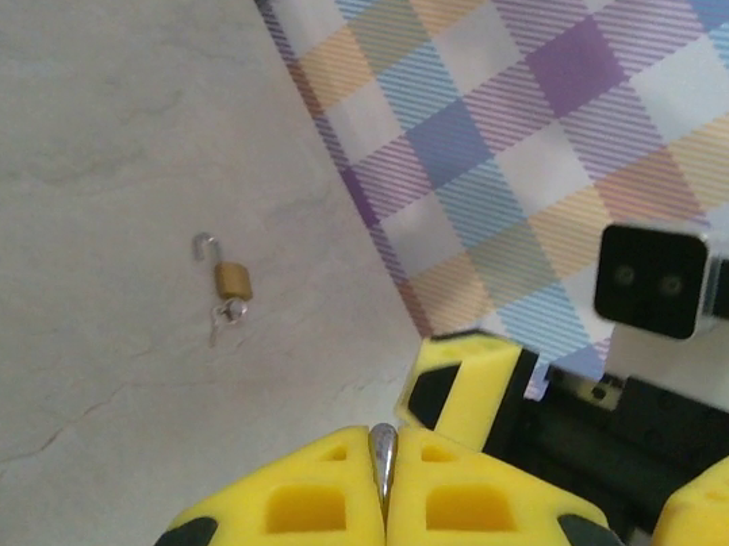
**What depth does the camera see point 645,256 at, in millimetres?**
Roughly 202 millimetres from the viewpoint.

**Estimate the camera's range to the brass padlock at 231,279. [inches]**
Somewhere near 14.5 inches.

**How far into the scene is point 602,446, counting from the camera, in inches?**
It's 8.0 inches away.

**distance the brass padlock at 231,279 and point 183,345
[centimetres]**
6.6 centimetres or so.

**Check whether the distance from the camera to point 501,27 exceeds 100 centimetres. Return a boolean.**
false

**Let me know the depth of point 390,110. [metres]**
Roughly 0.713 metres.

